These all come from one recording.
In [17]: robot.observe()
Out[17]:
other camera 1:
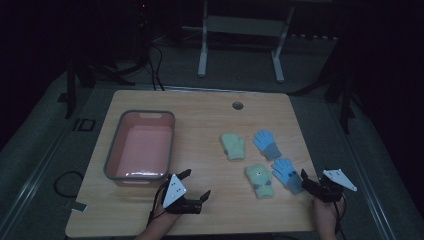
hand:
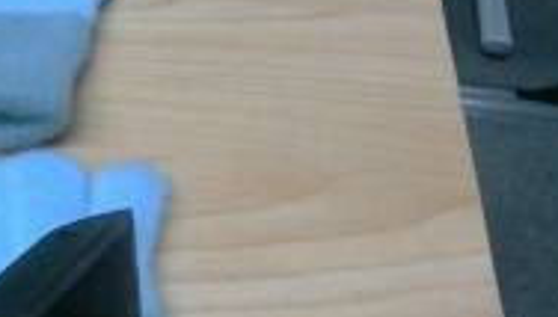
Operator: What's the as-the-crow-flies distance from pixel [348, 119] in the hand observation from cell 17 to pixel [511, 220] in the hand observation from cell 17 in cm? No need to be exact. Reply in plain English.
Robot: Roughly 95 cm in a straight line.
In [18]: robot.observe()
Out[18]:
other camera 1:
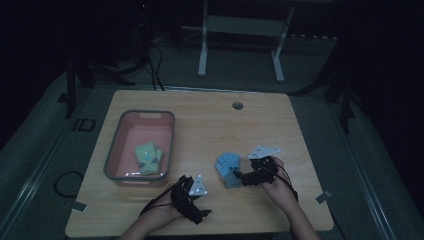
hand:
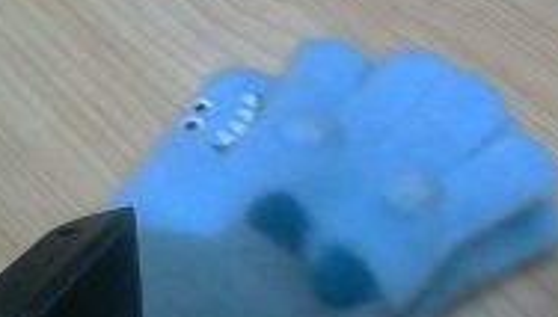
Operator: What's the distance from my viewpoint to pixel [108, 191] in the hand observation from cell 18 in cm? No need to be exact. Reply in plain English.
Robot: Approximately 17 cm.
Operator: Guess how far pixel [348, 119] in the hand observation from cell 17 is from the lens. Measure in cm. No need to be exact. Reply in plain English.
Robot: The camera is 21 cm from pixel [348, 119] in the hand observation from cell 17.
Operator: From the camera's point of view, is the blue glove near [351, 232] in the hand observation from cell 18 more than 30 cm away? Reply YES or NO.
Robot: NO
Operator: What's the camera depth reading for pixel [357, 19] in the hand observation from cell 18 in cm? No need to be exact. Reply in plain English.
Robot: Approximately 20 cm.
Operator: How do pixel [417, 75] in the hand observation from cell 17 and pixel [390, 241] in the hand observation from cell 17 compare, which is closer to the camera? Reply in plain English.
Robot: Pretty sure it's pixel [390, 241] in the hand observation from cell 17.
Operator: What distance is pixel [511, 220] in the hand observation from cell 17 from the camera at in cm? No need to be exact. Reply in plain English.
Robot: 107 cm, roughly.
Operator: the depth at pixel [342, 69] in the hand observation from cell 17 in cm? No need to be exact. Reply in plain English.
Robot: Somewhere near 23 cm.
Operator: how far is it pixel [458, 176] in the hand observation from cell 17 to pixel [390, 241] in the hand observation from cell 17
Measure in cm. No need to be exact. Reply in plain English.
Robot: Roughly 4 cm.
